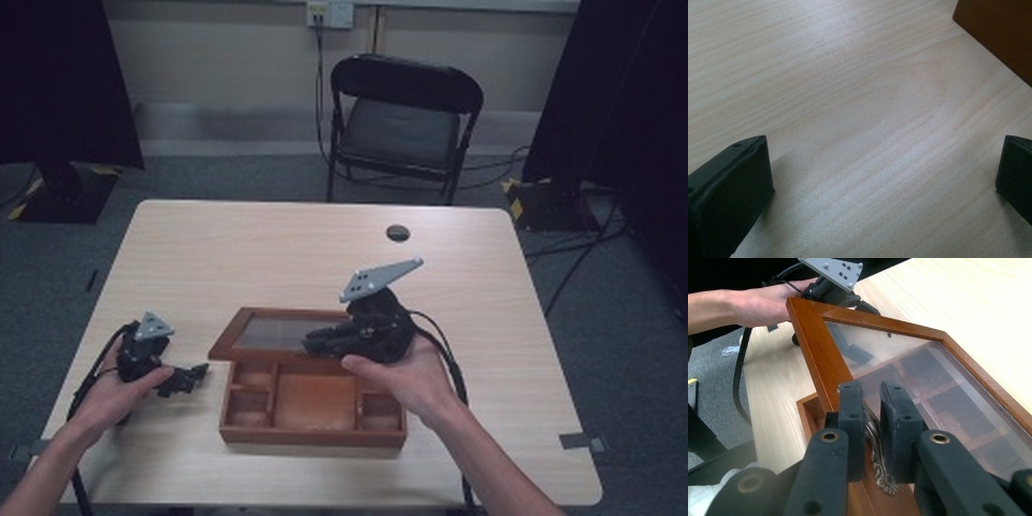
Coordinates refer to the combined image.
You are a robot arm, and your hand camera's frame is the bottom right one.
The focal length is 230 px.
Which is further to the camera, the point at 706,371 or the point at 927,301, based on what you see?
the point at 706,371

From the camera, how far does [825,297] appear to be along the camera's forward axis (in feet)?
0.994

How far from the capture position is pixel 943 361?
0.279 metres

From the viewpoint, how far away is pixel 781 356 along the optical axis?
0.410 metres

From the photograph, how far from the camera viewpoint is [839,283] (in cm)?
28.0

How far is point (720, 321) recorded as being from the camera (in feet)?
1.042

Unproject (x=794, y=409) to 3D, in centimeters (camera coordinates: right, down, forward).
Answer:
(-9.7, 3.4, 33.9)

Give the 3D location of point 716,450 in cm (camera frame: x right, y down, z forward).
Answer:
(-31.7, 13.9, 49.8)

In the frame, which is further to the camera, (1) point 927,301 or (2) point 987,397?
(1) point 927,301

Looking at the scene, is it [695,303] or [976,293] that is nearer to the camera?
[695,303]

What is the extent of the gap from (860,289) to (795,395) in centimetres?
26.7

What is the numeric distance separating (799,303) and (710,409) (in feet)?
4.340

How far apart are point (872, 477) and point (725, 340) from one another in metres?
1.845

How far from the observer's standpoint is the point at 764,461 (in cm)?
30.0

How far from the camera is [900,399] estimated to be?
9.3cm

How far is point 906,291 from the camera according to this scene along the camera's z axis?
448 mm

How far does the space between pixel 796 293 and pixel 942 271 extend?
0.302 m
